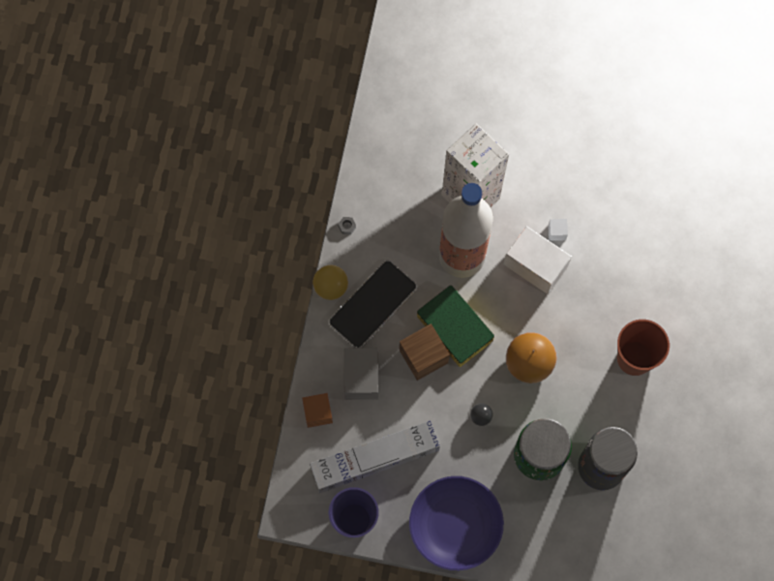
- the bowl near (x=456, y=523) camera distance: 8.2 ft.
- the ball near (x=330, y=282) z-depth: 8.4 ft.
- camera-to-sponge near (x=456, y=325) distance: 8.4 ft.
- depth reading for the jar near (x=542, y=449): 8.0 ft.
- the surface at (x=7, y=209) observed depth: 10.9 ft.
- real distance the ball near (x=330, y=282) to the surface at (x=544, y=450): 1.4 ft.
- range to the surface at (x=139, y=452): 10.4 ft.
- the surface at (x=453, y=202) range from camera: 8.0 ft.
